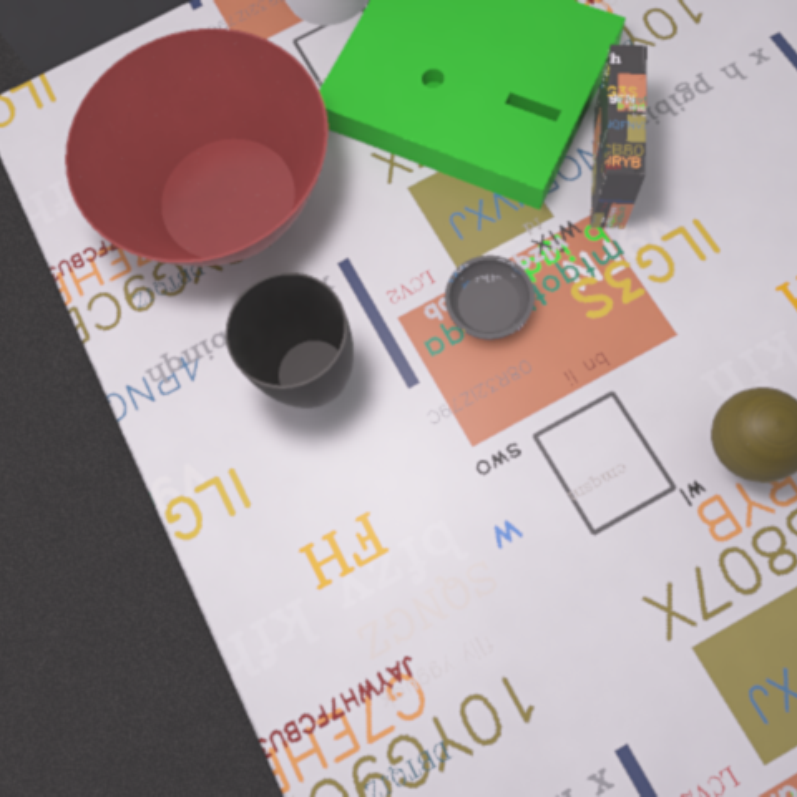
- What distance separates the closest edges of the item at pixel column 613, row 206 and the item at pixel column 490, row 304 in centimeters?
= 6.0
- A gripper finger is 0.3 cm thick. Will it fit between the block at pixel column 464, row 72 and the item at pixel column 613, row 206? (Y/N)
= Y
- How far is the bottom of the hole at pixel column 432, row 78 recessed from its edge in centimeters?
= 1.4
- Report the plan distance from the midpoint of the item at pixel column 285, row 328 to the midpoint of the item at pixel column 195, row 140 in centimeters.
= 14.9
